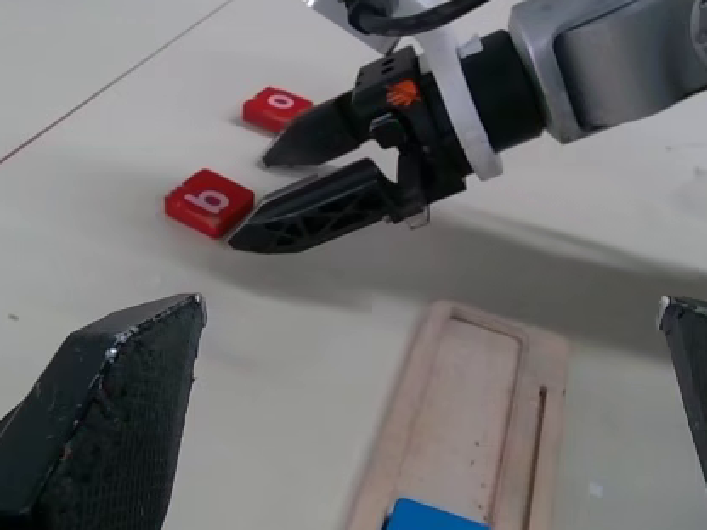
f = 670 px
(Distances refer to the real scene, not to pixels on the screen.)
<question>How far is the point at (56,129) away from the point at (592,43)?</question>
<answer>approx 245mm</answer>
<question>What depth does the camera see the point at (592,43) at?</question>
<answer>The camera is 238mm from the point at (592,43).</answer>
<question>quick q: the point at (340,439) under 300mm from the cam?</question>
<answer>yes</answer>
